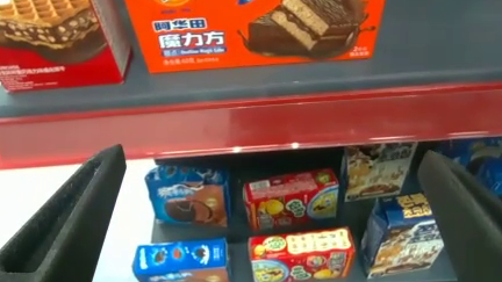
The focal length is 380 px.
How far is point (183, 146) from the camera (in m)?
0.280
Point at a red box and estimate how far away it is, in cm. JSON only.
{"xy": [289, 200], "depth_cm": 58.9}
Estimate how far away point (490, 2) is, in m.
0.318
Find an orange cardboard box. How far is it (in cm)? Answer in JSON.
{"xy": [220, 20], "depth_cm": 24.8}
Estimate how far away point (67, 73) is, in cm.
26.7
